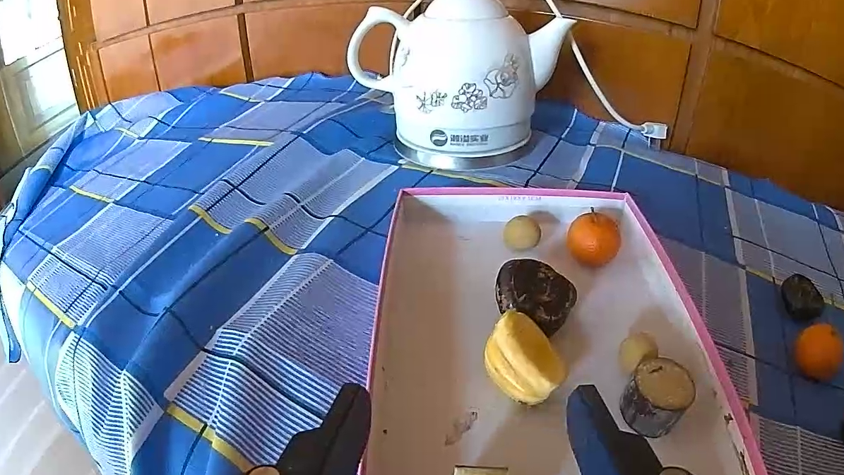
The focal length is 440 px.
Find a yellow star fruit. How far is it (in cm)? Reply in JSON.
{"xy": [524, 358], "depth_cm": 21.1}
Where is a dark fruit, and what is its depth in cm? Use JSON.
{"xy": [536, 285], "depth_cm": 25.1}
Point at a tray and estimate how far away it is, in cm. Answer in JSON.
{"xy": [683, 294], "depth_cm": 25.2}
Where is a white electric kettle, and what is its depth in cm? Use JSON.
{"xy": [464, 75], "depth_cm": 36.3}
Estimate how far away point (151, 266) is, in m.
0.286
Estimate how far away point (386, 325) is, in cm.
24.5
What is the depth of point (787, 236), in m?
0.373
